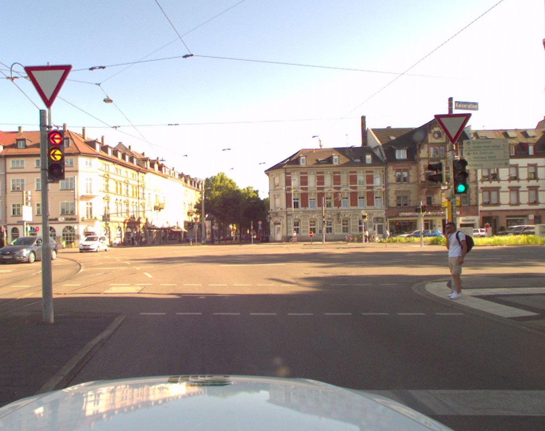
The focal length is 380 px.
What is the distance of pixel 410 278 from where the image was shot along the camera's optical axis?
12818 millimetres

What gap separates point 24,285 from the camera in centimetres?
969

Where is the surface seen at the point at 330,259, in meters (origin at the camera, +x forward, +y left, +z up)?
(19.68, -2.64, -2.18)

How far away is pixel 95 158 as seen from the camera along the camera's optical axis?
55166 mm

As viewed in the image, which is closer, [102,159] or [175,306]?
[175,306]

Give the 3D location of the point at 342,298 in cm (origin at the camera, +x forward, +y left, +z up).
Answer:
(895, -146, -185)

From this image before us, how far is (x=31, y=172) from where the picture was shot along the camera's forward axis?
51831 millimetres

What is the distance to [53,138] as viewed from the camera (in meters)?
5.72

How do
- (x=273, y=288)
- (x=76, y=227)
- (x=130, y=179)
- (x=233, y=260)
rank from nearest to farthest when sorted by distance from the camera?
1. (x=273, y=288)
2. (x=233, y=260)
3. (x=76, y=227)
4. (x=130, y=179)

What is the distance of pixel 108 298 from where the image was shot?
7.86 m

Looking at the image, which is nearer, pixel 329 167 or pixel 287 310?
pixel 287 310

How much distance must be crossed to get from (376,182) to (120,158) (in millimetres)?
43664

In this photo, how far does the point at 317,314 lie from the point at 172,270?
815 centimetres

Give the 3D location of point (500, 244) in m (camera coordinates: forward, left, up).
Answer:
(31.84, -16.08, -2.15)

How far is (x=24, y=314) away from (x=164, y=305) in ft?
8.59

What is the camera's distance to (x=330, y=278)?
12630mm

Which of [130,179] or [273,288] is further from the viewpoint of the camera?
[130,179]

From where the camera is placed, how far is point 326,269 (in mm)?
15200

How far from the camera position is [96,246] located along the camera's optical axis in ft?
98.7

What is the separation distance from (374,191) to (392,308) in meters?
55.6

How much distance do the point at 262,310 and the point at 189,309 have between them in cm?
140

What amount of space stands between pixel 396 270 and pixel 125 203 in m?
58.7

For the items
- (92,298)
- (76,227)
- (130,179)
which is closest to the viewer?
(92,298)
